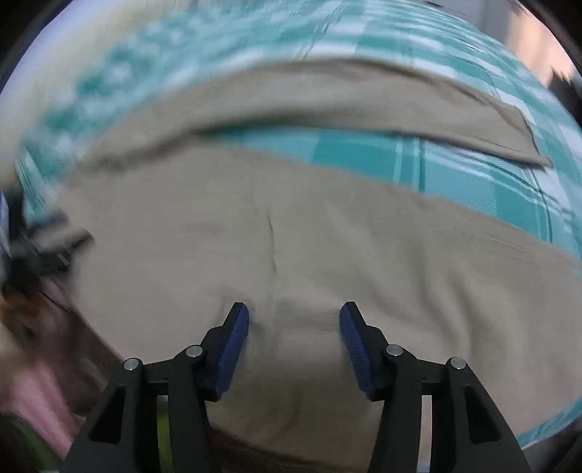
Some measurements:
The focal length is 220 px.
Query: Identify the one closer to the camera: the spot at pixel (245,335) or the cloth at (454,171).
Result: The spot at pixel (245,335) is the nearer one.
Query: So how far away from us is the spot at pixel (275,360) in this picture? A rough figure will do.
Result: Close to 11 cm.
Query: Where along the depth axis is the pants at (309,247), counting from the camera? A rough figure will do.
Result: The depth is 13 cm.
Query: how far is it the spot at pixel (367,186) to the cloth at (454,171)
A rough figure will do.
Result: Around 8 cm.
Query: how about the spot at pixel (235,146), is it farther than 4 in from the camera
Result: Yes.
